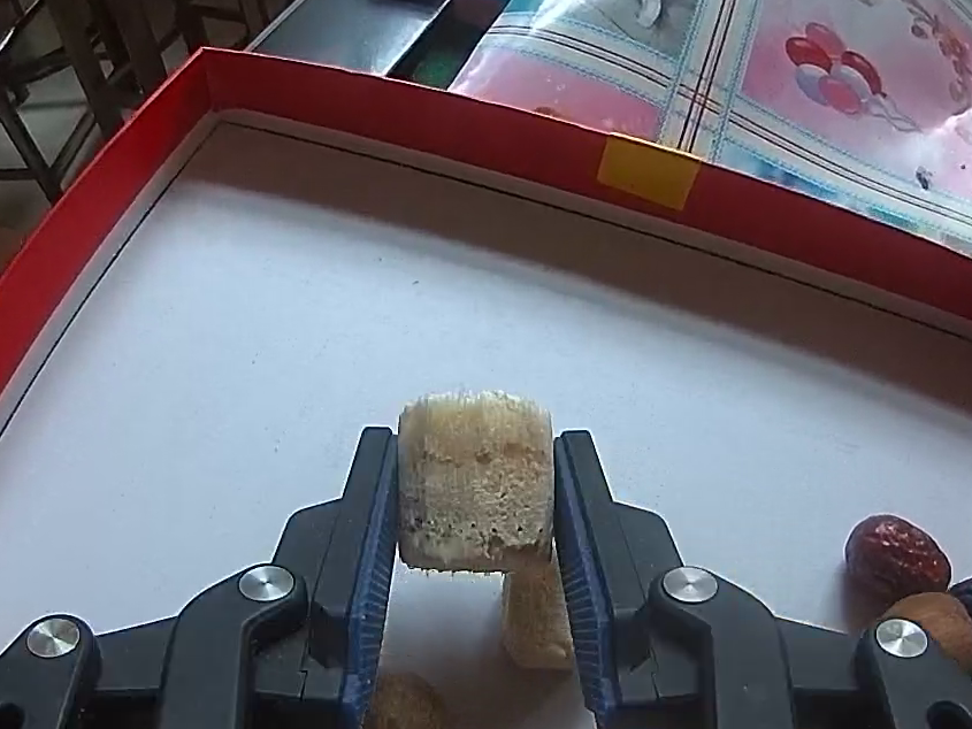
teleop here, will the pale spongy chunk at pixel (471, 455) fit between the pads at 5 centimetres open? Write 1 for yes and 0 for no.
1
